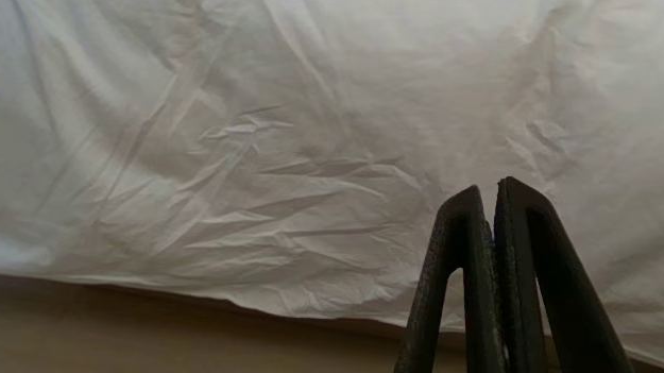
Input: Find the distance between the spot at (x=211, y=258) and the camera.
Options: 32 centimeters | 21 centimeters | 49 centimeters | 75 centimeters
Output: 75 centimeters
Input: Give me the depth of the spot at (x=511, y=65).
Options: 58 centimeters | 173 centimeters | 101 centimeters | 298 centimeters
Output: 58 centimeters
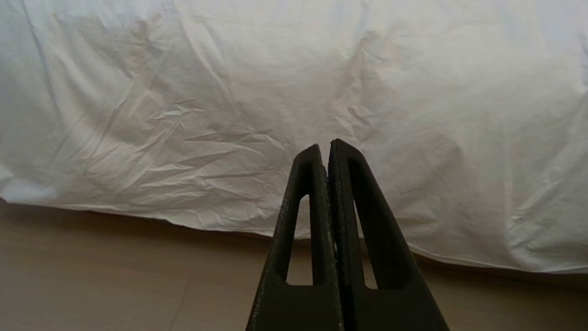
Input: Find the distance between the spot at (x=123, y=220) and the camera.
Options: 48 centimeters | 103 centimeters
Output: 103 centimeters
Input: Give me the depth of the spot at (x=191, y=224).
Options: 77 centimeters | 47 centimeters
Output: 77 centimeters
